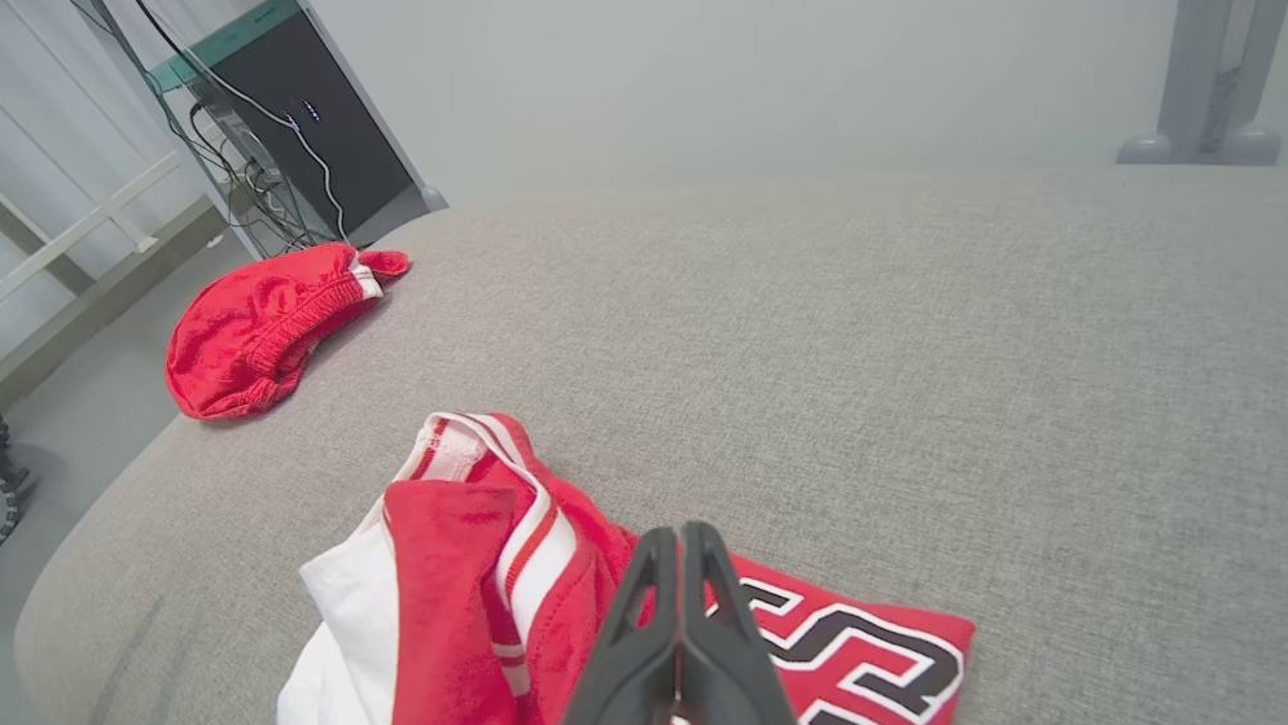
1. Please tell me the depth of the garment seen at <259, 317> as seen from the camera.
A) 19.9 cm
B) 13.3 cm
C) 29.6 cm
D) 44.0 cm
D) 44.0 cm
